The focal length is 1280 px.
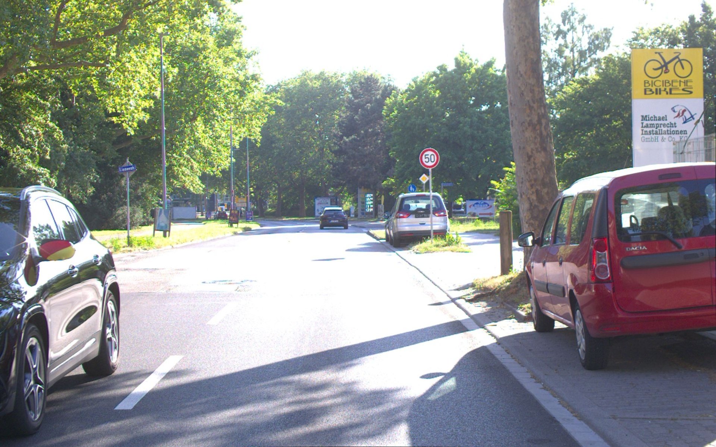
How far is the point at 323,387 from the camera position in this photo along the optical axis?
10.1 m

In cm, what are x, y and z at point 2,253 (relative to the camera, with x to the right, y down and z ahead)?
(-272, 26, 984)

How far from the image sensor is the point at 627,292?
10.0 m

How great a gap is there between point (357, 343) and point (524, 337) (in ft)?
5.79

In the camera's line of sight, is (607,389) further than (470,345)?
No

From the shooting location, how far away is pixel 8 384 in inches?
308

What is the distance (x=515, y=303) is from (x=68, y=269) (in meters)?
8.54

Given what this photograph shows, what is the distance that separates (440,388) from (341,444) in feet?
7.85

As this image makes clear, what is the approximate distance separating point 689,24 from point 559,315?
61.0m

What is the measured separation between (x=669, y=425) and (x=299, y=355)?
4650 millimetres

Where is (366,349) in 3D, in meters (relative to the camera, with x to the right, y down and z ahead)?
(0.11, 1.27, 12.53)

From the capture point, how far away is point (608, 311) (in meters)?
10.1

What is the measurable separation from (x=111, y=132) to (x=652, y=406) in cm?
6893

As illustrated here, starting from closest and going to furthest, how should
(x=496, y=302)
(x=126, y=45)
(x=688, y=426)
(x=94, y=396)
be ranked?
(x=688, y=426) → (x=94, y=396) → (x=496, y=302) → (x=126, y=45)

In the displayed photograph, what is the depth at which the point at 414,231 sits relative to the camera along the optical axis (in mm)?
40205

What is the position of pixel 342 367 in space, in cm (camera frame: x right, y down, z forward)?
(-11, 128, 1115)

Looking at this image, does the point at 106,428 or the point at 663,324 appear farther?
the point at 663,324

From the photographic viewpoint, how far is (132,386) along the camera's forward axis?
994cm

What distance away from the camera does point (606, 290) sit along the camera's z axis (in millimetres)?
10087

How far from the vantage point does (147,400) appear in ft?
30.8

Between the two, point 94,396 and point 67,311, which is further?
point 94,396

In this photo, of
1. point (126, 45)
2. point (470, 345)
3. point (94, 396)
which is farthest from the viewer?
point (126, 45)

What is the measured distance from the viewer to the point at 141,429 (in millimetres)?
8204
